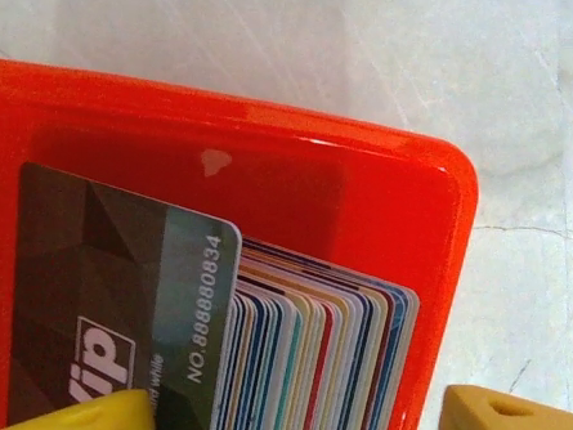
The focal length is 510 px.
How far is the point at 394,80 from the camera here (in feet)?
0.414

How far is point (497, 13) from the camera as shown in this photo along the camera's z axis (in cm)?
12.8

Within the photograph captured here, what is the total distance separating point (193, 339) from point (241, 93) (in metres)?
0.059

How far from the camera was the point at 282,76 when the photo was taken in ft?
0.391

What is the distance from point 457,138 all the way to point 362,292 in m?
0.061

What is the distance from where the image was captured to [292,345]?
0.294ft

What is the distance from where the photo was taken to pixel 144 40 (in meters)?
0.110

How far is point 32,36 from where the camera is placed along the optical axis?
10.5 centimetres

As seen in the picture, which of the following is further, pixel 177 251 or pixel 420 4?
pixel 420 4

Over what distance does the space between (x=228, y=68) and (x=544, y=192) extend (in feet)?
0.317

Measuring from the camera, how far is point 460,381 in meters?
0.157

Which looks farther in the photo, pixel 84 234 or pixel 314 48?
pixel 314 48

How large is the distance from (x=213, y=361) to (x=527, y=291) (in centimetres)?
11.0

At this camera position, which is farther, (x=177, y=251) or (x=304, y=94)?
(x=304, y=94)

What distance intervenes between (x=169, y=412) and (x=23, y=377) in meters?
0.033

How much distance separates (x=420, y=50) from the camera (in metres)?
0.126

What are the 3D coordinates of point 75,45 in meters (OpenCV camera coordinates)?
(-0.045, -0.036, 0.107)

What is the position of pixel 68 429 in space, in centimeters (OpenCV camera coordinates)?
(-3.3, 3.2, 7.5)

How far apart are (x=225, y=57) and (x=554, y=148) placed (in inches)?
3.76

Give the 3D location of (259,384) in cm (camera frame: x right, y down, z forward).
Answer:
(-0.5, 3.0, 8.9)

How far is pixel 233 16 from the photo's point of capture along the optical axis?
113 mm
